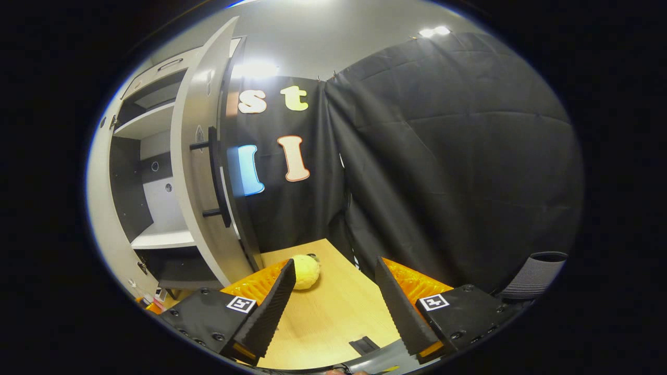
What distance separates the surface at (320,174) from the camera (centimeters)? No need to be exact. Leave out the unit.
107
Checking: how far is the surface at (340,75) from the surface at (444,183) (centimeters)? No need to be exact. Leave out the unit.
108
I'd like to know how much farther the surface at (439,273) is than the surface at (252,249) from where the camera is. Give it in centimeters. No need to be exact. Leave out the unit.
14
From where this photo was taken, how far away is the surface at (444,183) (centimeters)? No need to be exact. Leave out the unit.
56
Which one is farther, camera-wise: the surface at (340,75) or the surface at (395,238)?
surface at (340,75)
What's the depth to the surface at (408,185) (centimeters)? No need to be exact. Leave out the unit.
70
